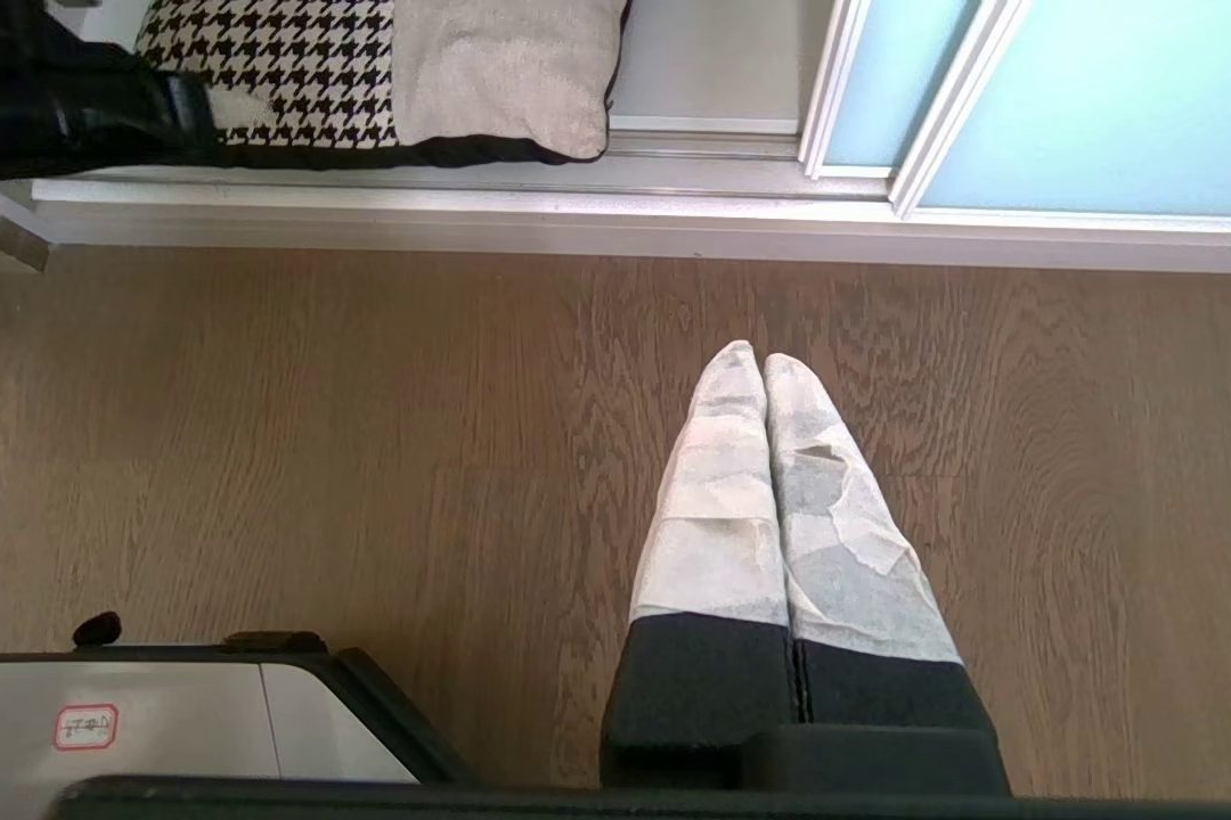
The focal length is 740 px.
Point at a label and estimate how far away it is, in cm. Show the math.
Location: (87, 724)
Edge pixels: (55, 727), (117, 727)
Apparent size = 117 - 55 = 62 px
True size: about 3.5 cm
Depth = focal length * true size / apparent size = 740 * 3.5 / 62 = 41.8 cm
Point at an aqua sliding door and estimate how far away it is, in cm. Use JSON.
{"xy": [1154, 101], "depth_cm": 55.7}
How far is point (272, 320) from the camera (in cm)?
76.9
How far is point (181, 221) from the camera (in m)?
0.75
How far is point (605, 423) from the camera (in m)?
0.75
